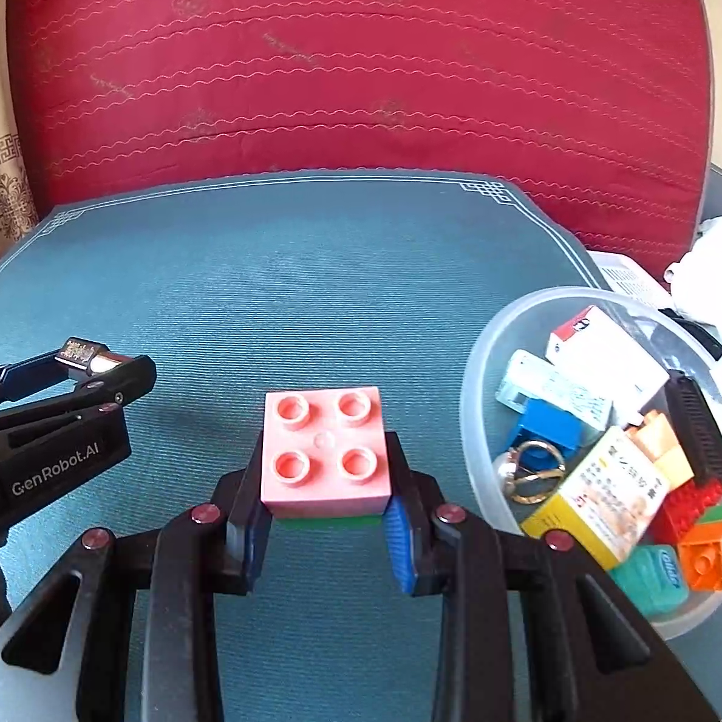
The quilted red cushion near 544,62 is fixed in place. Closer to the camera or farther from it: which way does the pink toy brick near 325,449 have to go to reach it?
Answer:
farther
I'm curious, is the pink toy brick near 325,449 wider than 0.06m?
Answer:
nope
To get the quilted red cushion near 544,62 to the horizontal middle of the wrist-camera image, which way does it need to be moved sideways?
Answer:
left
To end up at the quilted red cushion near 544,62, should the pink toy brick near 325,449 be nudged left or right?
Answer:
right
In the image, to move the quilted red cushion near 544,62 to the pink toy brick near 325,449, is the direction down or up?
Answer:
down
